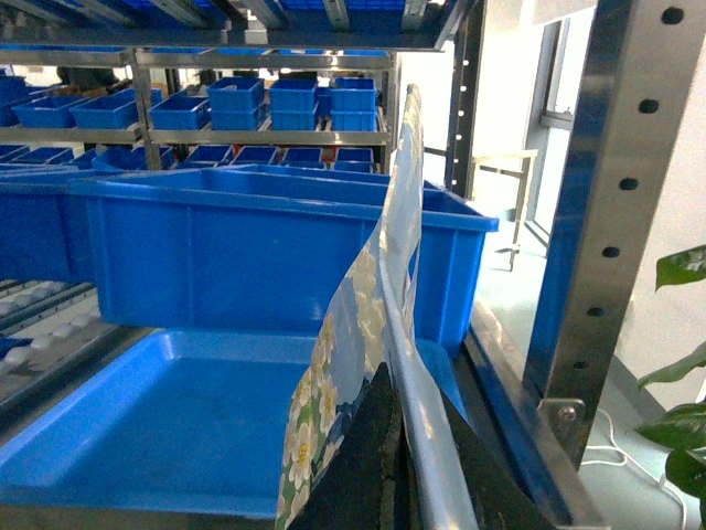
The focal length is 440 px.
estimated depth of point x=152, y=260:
469 mm.
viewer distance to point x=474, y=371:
483 mm.
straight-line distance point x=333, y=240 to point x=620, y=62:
284 mm.
